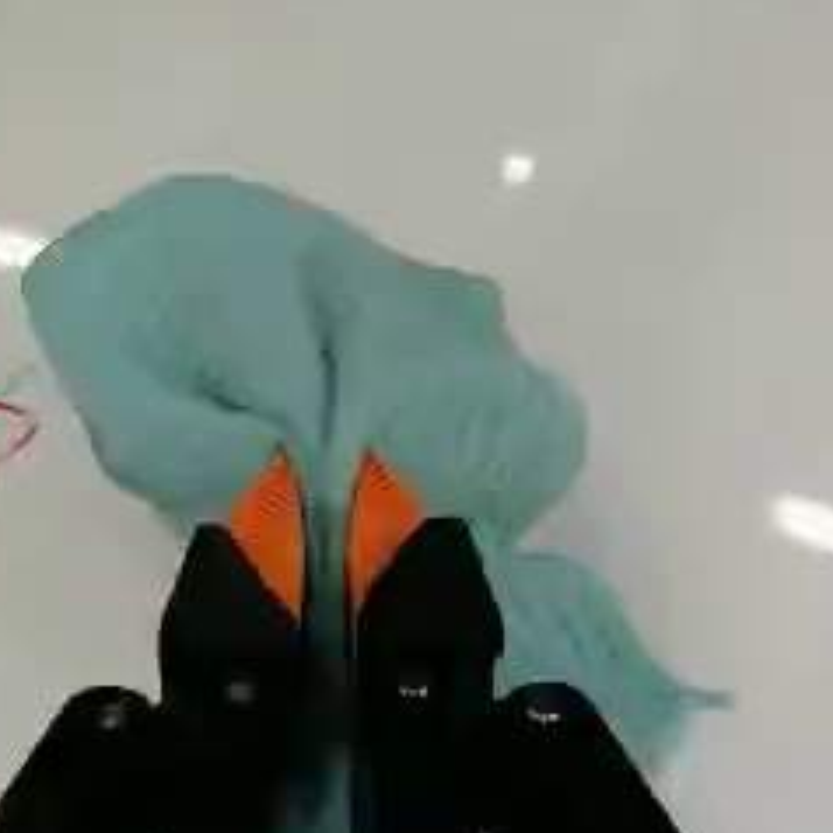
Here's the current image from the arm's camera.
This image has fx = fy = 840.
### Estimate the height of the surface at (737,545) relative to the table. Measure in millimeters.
Its height is 0mm.

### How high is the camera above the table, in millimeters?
The camera is at 285mm.

